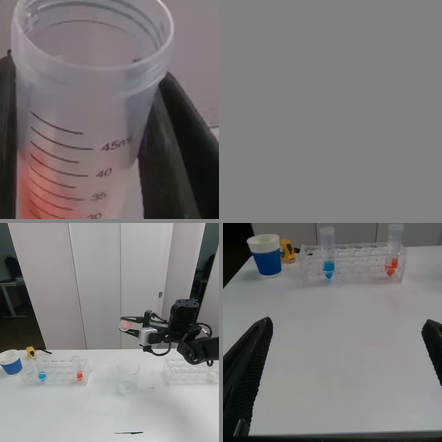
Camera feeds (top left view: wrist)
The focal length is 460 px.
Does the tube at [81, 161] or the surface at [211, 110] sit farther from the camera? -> The surface at [211, 110] is more distant.
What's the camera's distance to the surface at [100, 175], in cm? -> Around 11.7 cm.
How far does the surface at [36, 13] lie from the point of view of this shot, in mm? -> Its depth is about 114 mm.
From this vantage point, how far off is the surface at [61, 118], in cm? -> Looks like 10.4 cm.
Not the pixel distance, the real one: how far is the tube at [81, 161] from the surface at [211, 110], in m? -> I'd say 1.096 m.
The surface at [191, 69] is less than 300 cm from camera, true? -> yes
